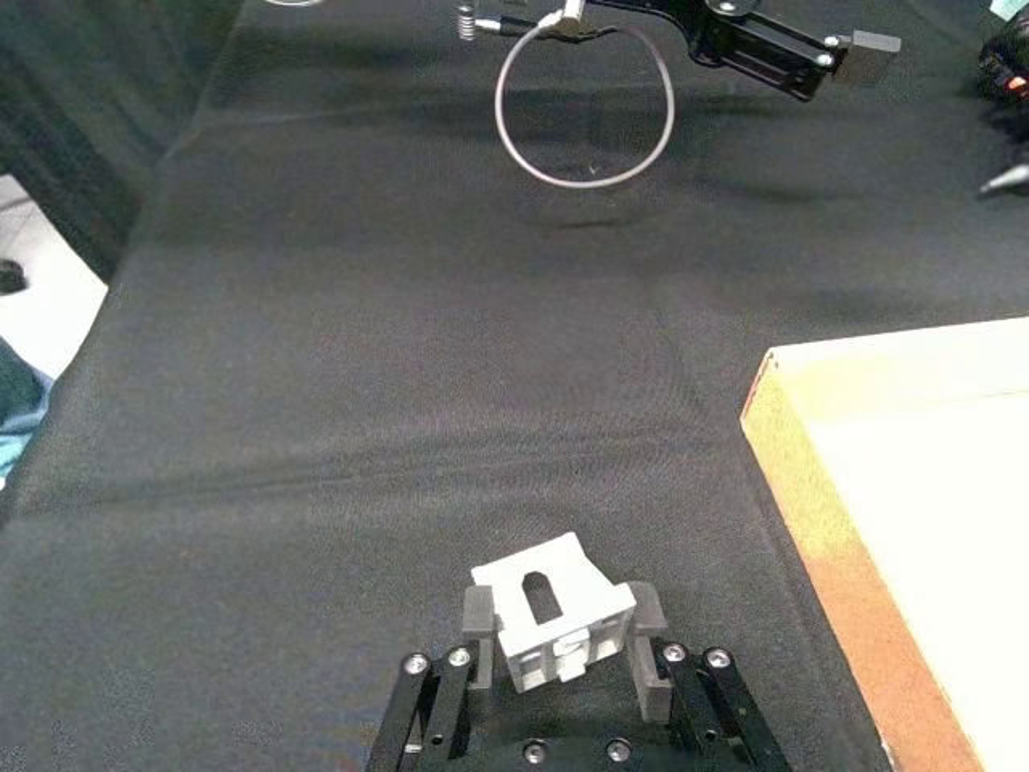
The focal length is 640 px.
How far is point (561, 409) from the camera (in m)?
0.248
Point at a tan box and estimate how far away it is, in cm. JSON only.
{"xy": [888, 438], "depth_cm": 23.8}
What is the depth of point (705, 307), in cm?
28.4
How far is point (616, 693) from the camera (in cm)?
18.2
